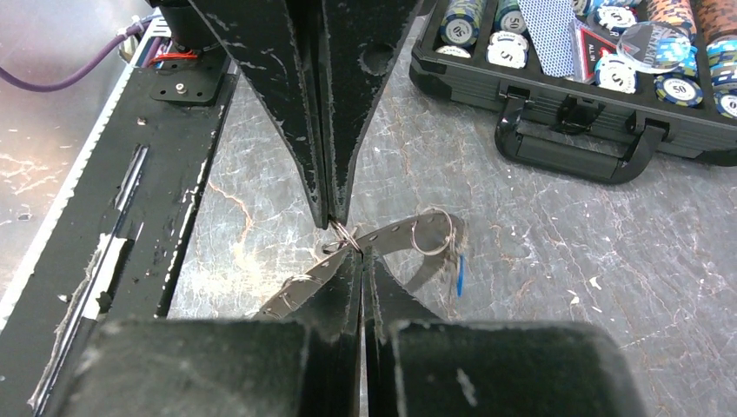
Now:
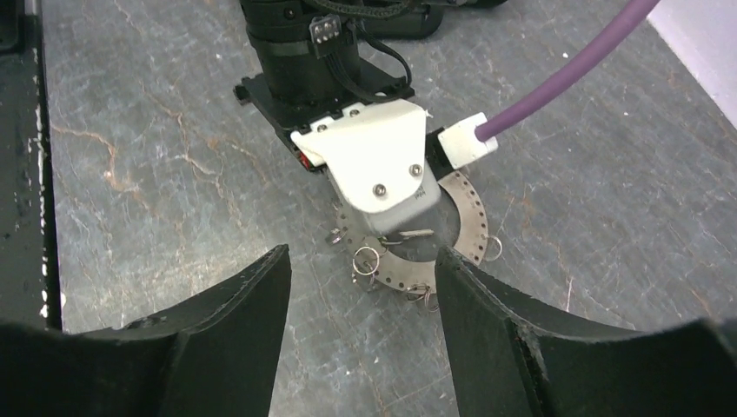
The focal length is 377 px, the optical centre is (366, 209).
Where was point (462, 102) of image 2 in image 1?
[645, 281]
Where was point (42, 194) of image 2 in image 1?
[177, 247]
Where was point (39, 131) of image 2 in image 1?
[197, 184]
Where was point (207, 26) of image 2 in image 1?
[375, 115]
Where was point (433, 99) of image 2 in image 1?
[606, 265]
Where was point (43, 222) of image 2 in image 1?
[167, 278]
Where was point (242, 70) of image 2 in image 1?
[395, 171]
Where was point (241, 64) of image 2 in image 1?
[396, 164]
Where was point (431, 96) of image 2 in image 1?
[604, 261]
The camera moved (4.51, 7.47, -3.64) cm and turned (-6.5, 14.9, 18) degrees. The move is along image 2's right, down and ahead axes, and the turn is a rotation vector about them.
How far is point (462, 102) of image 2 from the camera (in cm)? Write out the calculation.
In image 1: (645, 281)
Lens distortion: small
Corrected for the turn = (645, 281) rotated by (6.5, -14.9, -18) degrees = (517, 168)
Disparity in y = 168 - 102 = 66 px
Pixels from centre = 168 - 209 = -41 px
Depth = (focal length * move down - pixels from centre * move ahead) / disparity = (377 * 7.47 - (-41) * (-3.64)) / 66 = (2816.19 - 149.24) / 66 = 2666.95 / 66 = 40.4 cm
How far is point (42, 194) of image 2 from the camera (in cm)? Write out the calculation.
In image 1: (177, 247)
Lens distortion: small
Corrected for the turn = (177, 247) rotated by (6.5, -14.9, -18) degrees = (58, 291)
Disparity in y = 291 - 194 = 97 px
Pixels from centre = 291 - 209 = 82 px
Depth = (focal length * move down - pixels from centre * move ahead) / disparity = (377 * 7.47 - 82 * (-3.64)) / 97 = (2816.19 - (-298.48)) / 97 = 3114.67 / 97 = 32.1 cm
